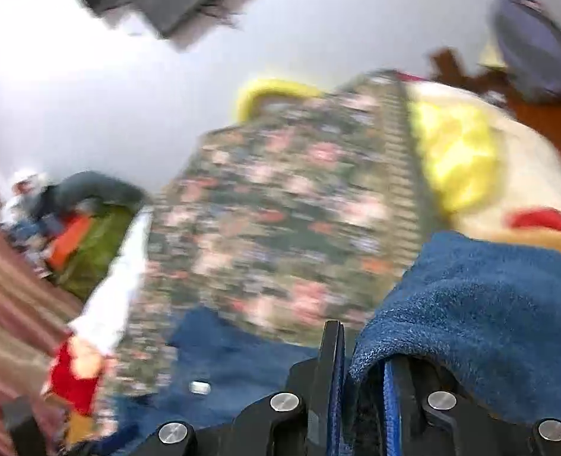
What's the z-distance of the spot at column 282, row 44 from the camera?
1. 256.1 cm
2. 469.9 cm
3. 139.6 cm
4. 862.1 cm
3
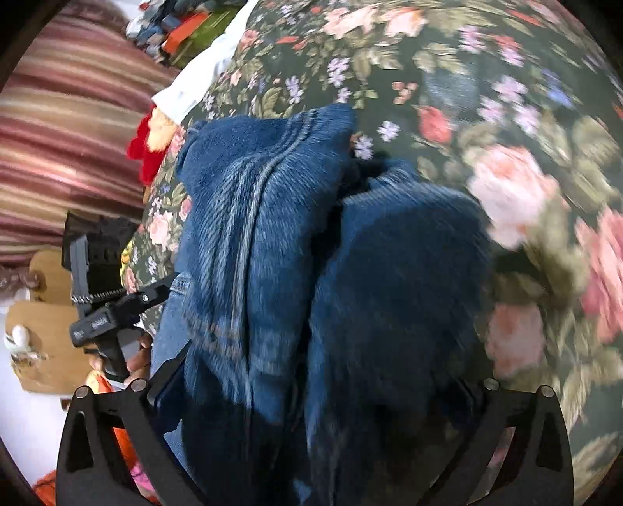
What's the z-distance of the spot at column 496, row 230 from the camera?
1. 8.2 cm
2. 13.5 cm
1
